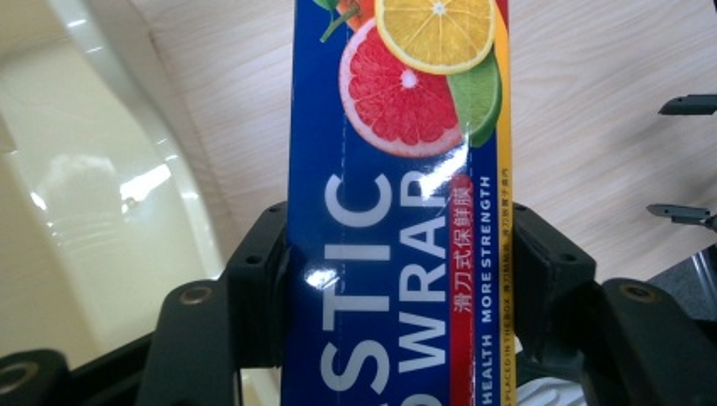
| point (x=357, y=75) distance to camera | 8.5 centimeters |
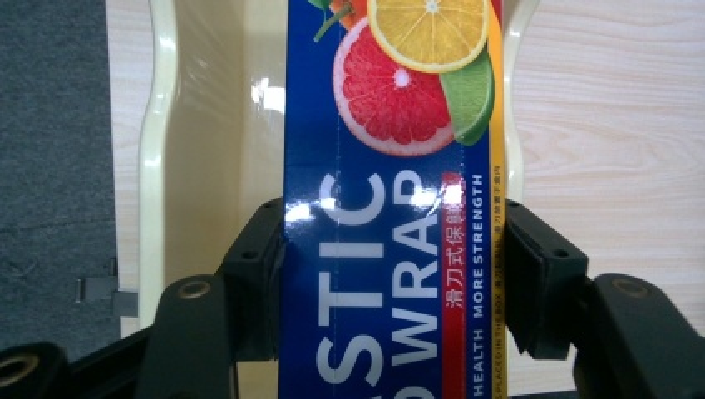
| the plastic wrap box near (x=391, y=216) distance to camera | 8.3 centimeters |
